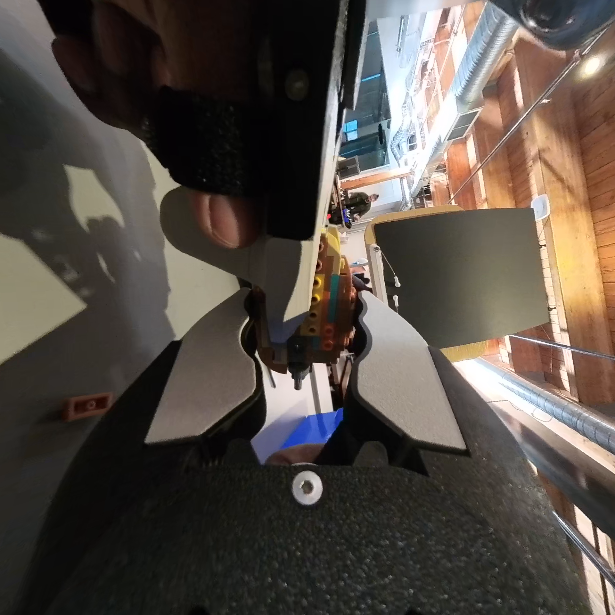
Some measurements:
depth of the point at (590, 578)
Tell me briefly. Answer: Somewhere near 340.8cm.
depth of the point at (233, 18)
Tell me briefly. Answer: Somewhere near 5.8cm.
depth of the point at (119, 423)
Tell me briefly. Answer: Somewhere near 6.4cm.
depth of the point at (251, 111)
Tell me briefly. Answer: Somewhere near 6.5cm.
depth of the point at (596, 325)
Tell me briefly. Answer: Somewhere near 278.6cm.
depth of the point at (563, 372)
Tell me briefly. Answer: Somewhere near 343.6cm.
